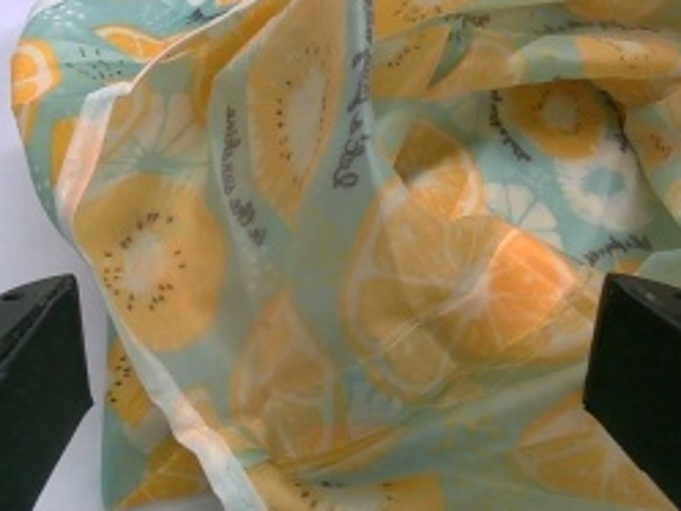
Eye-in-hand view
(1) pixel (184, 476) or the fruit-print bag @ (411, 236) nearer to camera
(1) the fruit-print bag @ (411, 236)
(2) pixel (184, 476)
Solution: 1
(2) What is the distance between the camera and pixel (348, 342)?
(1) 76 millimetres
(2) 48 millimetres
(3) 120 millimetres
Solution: 3
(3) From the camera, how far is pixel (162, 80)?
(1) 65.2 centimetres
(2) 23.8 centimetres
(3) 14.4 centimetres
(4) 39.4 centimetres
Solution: 3
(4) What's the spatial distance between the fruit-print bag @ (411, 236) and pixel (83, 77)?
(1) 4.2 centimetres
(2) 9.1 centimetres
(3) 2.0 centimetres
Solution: 2
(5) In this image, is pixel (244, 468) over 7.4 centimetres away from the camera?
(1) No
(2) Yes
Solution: 2
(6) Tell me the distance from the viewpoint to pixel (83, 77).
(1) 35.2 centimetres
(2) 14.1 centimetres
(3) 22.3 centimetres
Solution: 2
